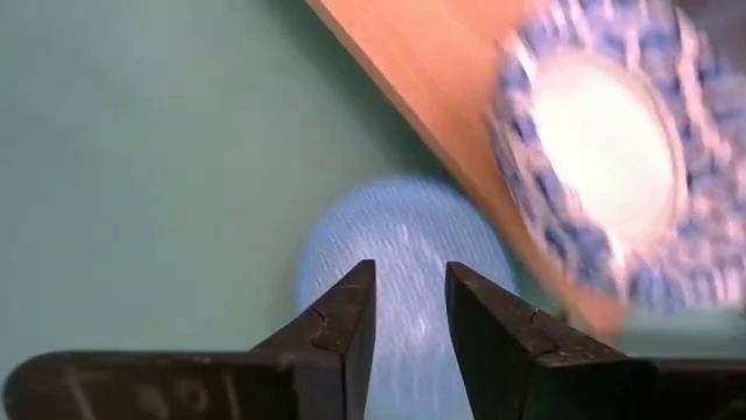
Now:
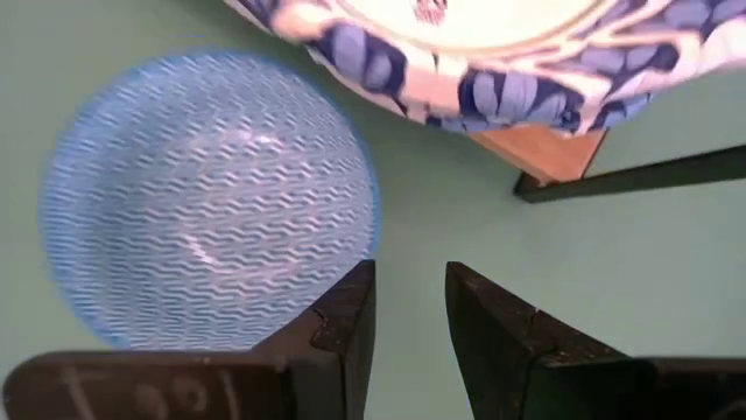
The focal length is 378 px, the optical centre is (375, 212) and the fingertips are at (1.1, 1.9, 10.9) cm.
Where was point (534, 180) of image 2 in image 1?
[572, 317]
